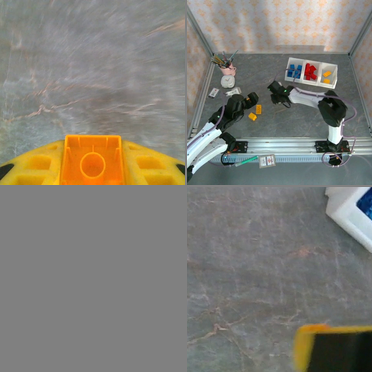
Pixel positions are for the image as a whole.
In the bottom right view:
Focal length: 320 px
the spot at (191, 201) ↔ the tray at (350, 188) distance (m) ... 0.207
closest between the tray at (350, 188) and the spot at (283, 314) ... spot at (283, 314)
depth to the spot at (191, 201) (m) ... 0.295
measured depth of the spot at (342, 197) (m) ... 0.410
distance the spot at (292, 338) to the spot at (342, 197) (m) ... 0.188
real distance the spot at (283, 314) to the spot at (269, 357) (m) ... 0.048
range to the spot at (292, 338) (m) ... 0.346
